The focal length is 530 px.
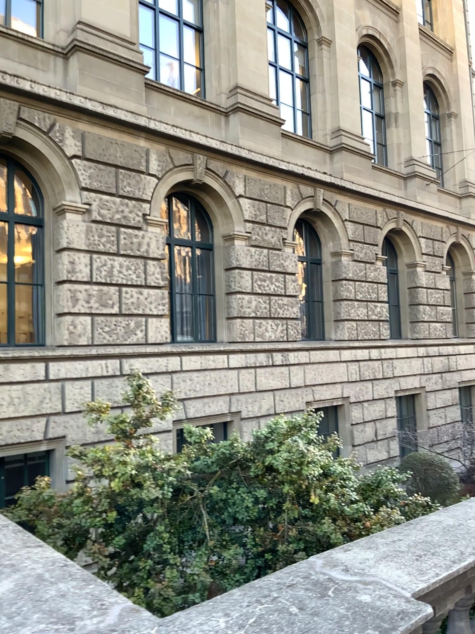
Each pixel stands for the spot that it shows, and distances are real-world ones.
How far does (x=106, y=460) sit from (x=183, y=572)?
2.15ft

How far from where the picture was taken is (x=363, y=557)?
61.1 inches

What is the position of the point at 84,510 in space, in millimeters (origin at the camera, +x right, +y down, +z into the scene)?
(-796, 1044, 2758)

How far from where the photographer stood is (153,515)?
268cm

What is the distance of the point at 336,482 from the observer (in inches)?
114

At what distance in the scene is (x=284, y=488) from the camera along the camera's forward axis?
9.13 ft

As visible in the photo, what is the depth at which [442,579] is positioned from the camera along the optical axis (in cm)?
147

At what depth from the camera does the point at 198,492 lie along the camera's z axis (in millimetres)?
2875

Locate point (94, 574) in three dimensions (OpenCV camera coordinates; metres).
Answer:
(-0.73, 1.36, 2.71)

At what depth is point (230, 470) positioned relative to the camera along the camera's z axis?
121 inches

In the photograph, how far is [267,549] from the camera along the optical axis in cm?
282

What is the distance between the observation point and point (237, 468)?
311 cm

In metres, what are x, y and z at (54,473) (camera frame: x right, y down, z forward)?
(-1.18, 1.05, 3.42)

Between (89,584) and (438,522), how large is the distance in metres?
1.21
